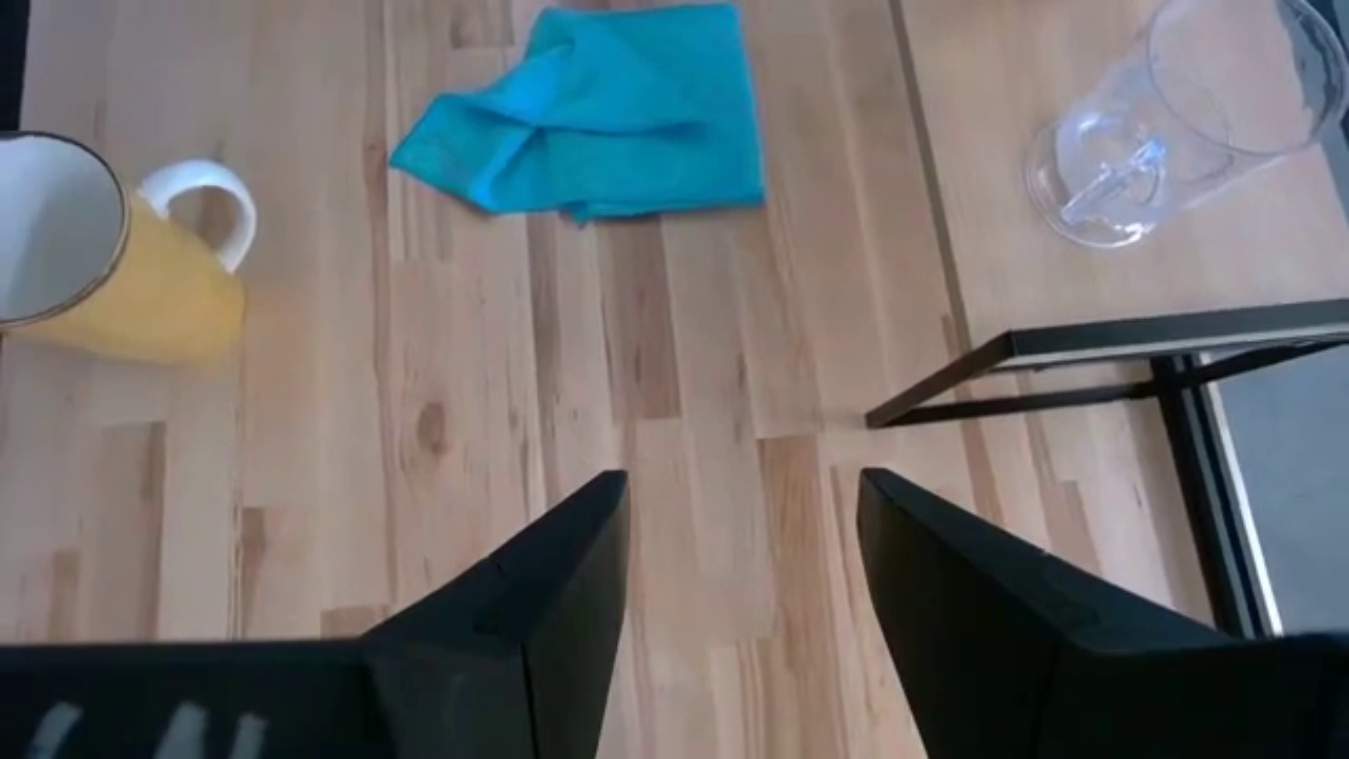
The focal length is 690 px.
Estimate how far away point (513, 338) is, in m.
0.43
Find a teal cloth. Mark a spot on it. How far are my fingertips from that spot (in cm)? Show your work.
Where the fingertips would meet: at (754, 496), depth ≈ 10.9 cm
Teal cloth: at (612, 133), depth ≈ 44.7 cm
Ahead = object depth - fingertip depth = 44.7 - 10.9 = 33.8 cm
Right of the fingertips ≈ -6.0 cm
Down from the fingertips ≈ -17.9 cm
Total distance = sqrt(ahead^2 + right^2 + down^2) = sqrt(33.8^2 + (-6.0)^2 + (-17.9)^2) = 38.7 cm
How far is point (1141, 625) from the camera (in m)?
0.06
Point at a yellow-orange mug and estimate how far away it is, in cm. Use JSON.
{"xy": [119, 287], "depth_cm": 31.8}
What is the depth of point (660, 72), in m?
0.45
